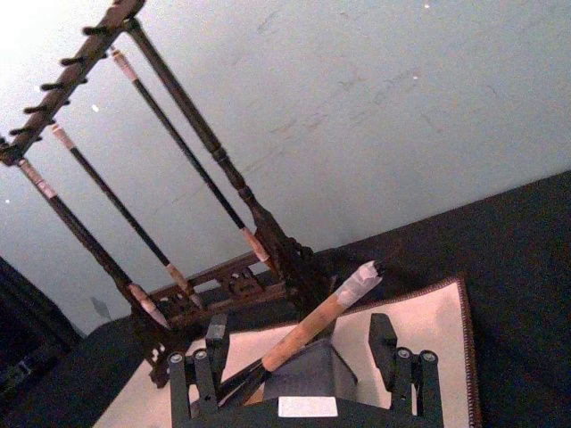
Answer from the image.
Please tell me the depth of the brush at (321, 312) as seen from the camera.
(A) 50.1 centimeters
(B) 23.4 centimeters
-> (B)
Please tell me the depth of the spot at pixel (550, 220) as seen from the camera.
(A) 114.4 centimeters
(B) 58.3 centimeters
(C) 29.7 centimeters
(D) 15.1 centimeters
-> (C)
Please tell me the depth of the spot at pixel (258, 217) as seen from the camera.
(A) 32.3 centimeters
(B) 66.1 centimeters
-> (A)
